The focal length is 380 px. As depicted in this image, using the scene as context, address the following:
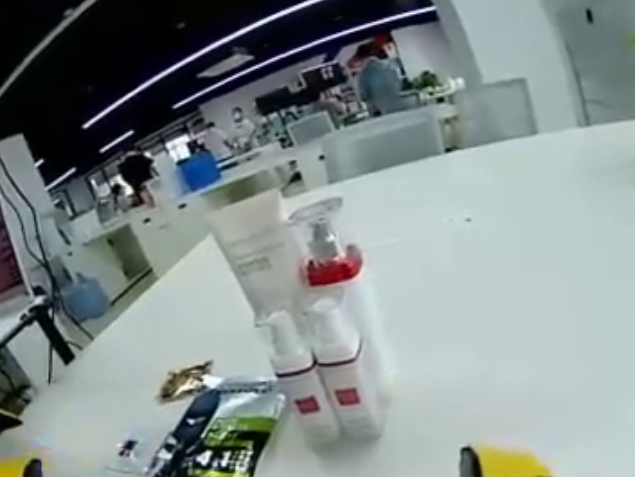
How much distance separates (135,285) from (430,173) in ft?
11.50

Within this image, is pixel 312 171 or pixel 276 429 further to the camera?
pixel 312 171

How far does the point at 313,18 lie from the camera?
5081mm

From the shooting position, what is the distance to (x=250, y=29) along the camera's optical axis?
4.42m

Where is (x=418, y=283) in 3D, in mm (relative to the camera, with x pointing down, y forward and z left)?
(52, 456, -125)

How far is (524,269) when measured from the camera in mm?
400

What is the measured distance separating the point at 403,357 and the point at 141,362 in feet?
1.24

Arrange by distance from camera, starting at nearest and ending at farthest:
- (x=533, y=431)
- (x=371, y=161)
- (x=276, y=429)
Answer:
(x=533, y=431), (x=276, y=429), (x=371, y=161)

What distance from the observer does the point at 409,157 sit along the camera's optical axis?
4.140ft

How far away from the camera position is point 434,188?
0.80 meters

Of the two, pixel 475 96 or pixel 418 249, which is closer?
pixel 418 249

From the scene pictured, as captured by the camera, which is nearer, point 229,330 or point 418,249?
point 229,330

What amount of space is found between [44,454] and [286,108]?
16.832ft

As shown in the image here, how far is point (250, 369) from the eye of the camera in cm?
39.4

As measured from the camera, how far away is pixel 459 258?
478 millimetres

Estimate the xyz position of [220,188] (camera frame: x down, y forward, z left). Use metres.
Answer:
(-0.410, 2.923, 0.757)

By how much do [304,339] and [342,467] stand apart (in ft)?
0.34

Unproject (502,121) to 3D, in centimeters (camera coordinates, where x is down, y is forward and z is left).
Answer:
(-60.7, 169.3, -94.9)

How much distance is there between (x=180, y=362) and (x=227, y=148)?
515.6cm

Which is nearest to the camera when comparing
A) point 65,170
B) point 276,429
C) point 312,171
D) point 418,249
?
point 276,429

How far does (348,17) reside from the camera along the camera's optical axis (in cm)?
507.6

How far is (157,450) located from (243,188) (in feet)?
10.34

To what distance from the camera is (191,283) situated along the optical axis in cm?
75.3
